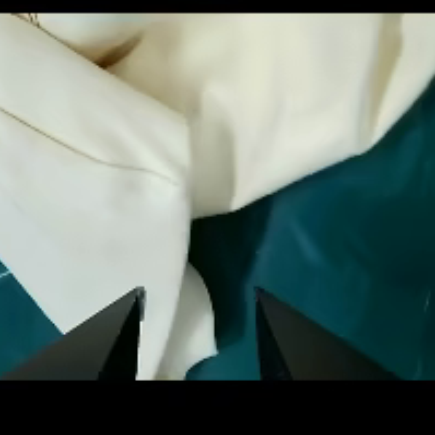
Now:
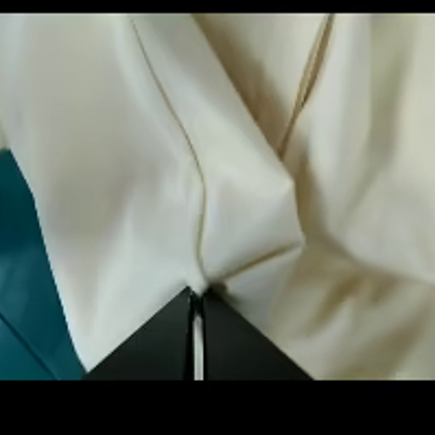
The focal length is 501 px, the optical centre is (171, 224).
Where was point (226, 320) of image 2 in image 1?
on the gripper
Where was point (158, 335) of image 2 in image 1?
on the gripper
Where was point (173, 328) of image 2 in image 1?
on the gripper
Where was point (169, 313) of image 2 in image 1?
on the gripper
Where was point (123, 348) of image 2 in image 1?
on the gripper
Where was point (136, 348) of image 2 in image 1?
on the gripper
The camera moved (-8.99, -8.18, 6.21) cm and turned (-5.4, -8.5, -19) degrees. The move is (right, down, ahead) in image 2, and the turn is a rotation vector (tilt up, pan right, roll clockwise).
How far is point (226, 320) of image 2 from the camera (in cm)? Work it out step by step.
Same point in image 1: it moves with the camera, so can't triangulate
Depth: about 13.6 cm
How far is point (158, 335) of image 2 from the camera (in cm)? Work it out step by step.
Same point in image 1: it moves with the camera, so can't triangulate
Depth: about 12.6 cm
